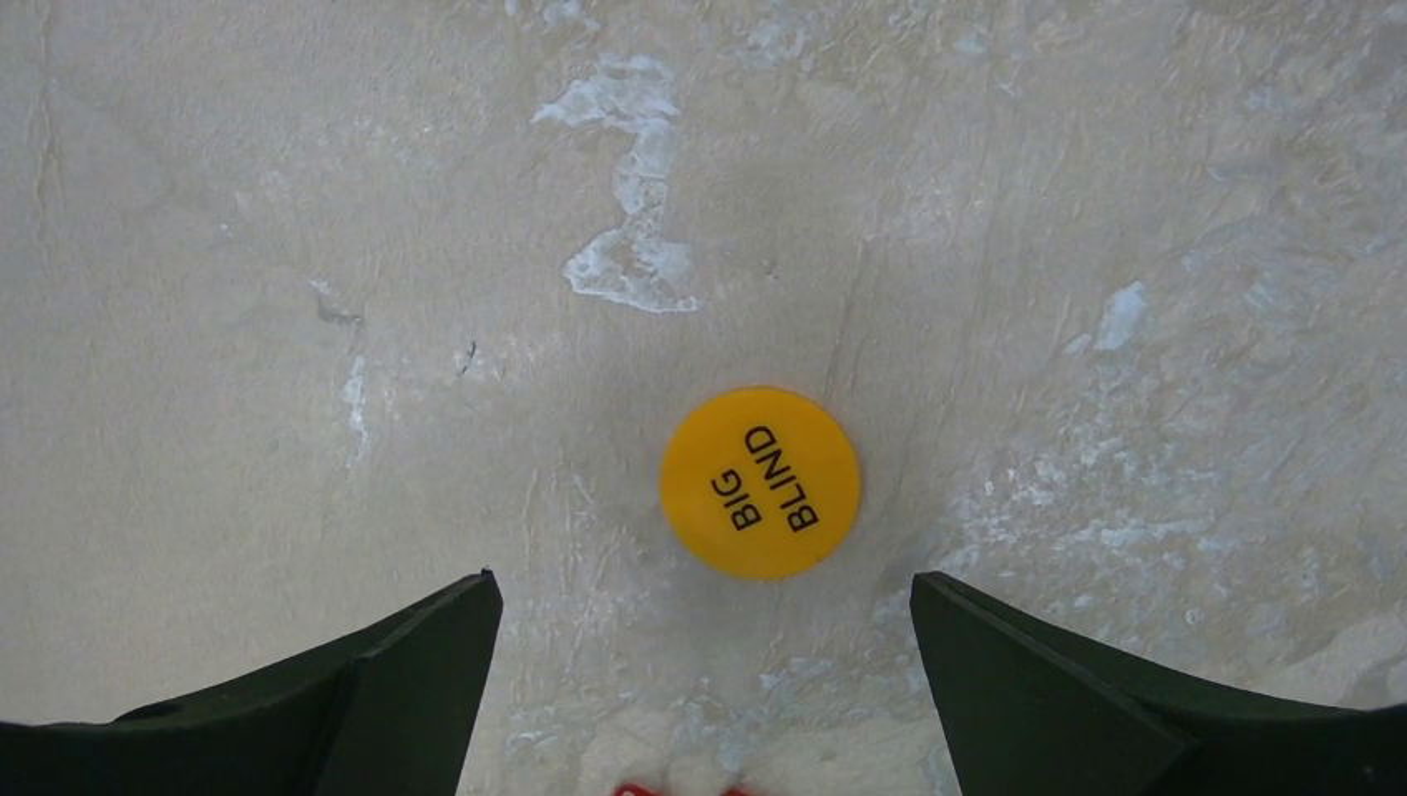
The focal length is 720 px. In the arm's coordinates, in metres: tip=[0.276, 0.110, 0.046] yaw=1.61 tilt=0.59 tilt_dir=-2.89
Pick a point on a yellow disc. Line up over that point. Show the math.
Yellow disc: pixel (759, 473)
Going straight down, the gripper lands at: (724, 528)
Error right in the picture ~ 0.009 m
Error up in the picture ~ 0.015 m
Picture right, in the arm's axes = (cos(yaw), sin(yaw)) = (cos(1.61), sin(1.61)) = (-0.039, 0.999)
Picture up, in the arm's axes = (-sin(yaw), cos(yaw)) = (-0.999, -0.039)
Move = error right * picture right + error up * picture up = 0.009 * (-0.039, 0.999) + 0.015 * (-0.999, -0.039) = (-0.015, 0.008) m
Target = tip + move = (0.276, 0.110) + (-0.015, 0.008) = (0.261, 0.118) m
Length of the move = sqrt((-0.015)**2 + 0.008**2) = 0.017 m
Already lined up (within 0.02 m)? 0.017 < 0.02, so yes
